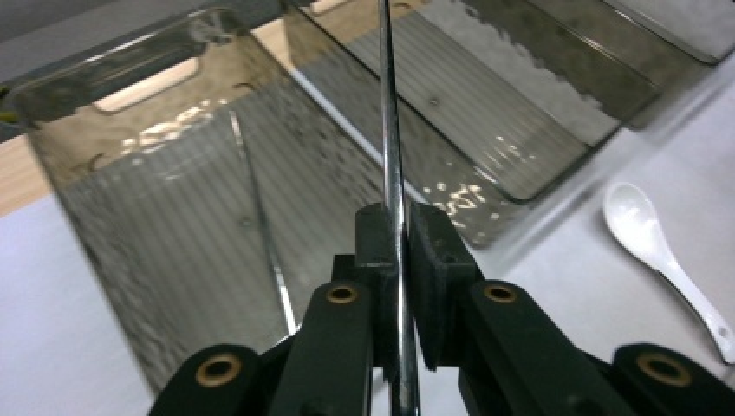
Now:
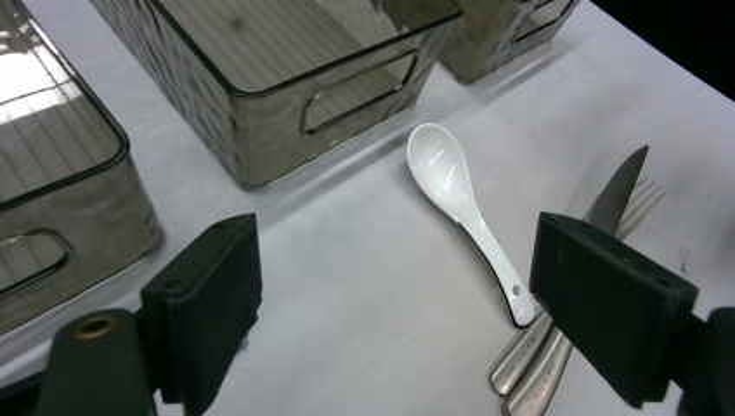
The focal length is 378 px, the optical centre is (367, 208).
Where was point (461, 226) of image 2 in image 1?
[662, 274]
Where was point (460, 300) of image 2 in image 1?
[666, 338]
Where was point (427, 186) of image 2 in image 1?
[624, 239]
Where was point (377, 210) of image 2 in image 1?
[580, 260]
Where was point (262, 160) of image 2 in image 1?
[501, 231]
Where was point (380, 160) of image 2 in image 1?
[574, 213]
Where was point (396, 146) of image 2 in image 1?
[584, 199]
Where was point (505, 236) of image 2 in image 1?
[698, 278]
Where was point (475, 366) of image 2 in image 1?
hidden
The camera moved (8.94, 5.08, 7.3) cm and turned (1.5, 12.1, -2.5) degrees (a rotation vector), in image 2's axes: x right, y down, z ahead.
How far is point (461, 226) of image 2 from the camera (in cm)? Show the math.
Same point in image 1: (662, 274)
Lens distortion: small
Corrected for the turn = (662, 274) rotated by (-1.5, -12.1, 2.5) degrees = (549, 285)
Parallax in x = 549 − 461 = 88 px
Pixels from centre = 549 − 367 = 182 px
Depth = (focal length × move right − pixels from centre × move ahead) / parallax = (378 × 8.94 − 182 × 7.3) / 88 = (3379.32 − 1328.6) / 88 = 2050.72 / 88 = 23.3 cm
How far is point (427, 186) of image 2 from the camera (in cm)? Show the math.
Same point in image 1: (624, 239)
Lens distortion: small
Corrected for the turn = (624, 239) rotated by (-1.5, -12.1, 2.5) degrees = (520, 254)
Parallax in x = 520 − 427 = 93 px
Pixels from centre = 520 − 367 = 153 px
Depth = (focal length × move right − pixels from centre × move ahead) / parallax = (378 × 8.94 − 153 × 7.3) / 93 = (3379.32 − 1116.9) / 93 = 2262.42 / 93 = 24.3 cm
